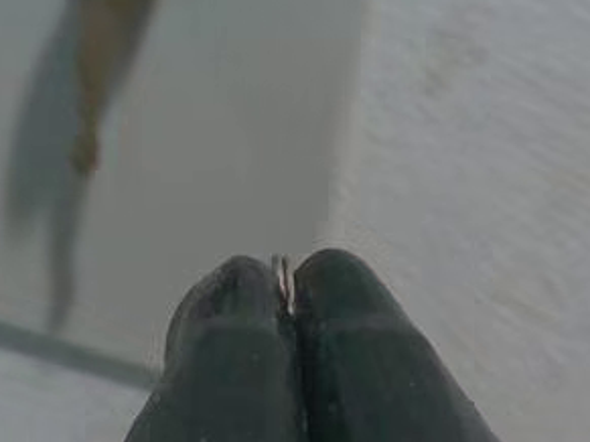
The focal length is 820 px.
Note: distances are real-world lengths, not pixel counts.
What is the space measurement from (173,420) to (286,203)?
141mm

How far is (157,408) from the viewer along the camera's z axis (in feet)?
0.223

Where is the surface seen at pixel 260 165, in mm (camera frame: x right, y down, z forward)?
(-9, -13, 204)

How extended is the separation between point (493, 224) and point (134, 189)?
0.090 metres

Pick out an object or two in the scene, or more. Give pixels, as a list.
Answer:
- thin metal ring (284, 272)

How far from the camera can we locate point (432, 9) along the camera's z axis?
0.186 m

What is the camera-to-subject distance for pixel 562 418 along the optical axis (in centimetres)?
20.3

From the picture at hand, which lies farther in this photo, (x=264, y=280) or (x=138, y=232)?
(x=138, y=232)

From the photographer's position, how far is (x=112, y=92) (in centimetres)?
20.9

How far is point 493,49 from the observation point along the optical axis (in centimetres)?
18.5

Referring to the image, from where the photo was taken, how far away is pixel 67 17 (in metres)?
0.207

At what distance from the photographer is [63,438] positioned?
0.804 feet

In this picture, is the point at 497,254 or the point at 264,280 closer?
the point at 264,280

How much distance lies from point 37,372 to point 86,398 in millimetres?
18

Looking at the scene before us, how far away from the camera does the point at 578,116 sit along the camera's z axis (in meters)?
0.184

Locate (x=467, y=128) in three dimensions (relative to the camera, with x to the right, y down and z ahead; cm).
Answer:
(3.8, -2.0, 19.1)

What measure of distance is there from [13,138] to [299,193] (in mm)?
82

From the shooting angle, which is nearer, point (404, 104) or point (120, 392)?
point (404, 104)
